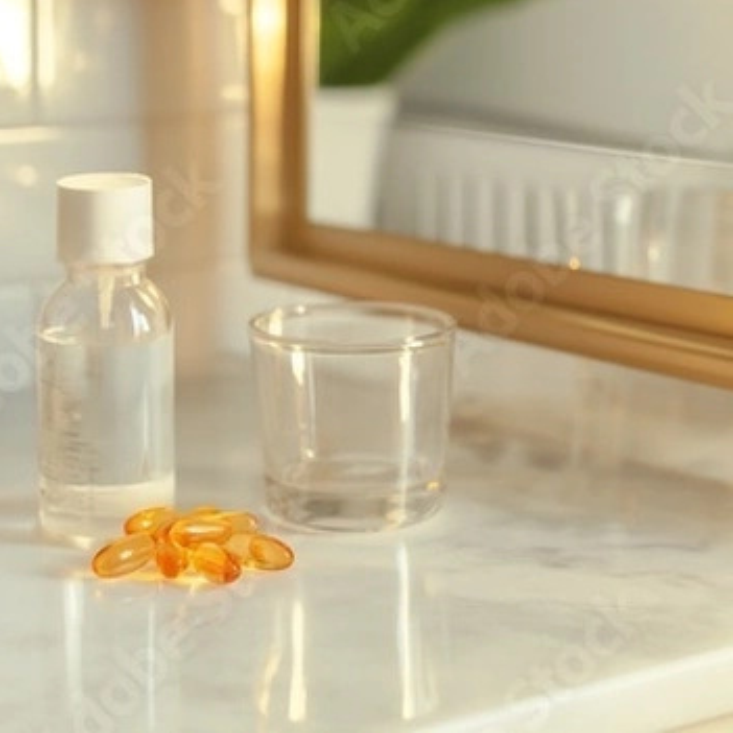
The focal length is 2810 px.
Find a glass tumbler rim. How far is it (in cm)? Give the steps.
Position in the image: (414, 339)
Opposite edges: (251, 328), (456, 326)
Span in the image = √((456 - 251)² + (328 - 326)²) = 205 px
True span ≈ 7.1 cm
Depth = focal length × true span / span in the image = 2810 × 7.1 / 205 = 97.3 cm
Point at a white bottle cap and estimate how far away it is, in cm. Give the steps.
Position in the image: (105, 220)
Opposite edges: (59, 228), (151, 209)
Span in the image = √((151 - 59)² + (228 - 209)²) = 94 px
True span ≈ 3.0 cm
Depth = focal length × true span / span in the image = 2810 × 3.0 / 94 = 89.7 cm
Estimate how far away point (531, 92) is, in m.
1.07
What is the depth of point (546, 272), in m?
1.04
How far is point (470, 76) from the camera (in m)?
1.09
